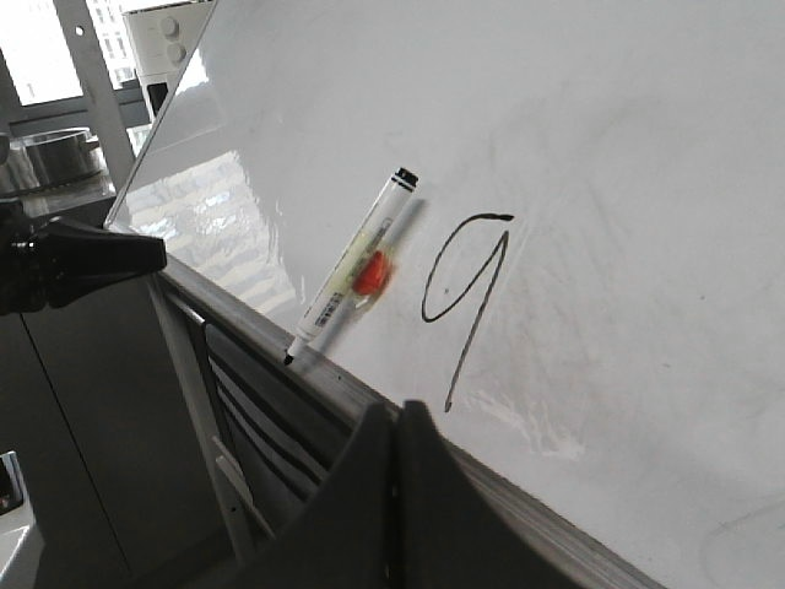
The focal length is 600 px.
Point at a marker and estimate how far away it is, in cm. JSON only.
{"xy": [388, 205], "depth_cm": 34.4}
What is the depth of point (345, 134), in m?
0.455
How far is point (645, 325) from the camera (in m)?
0.236
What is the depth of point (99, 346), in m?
1.123
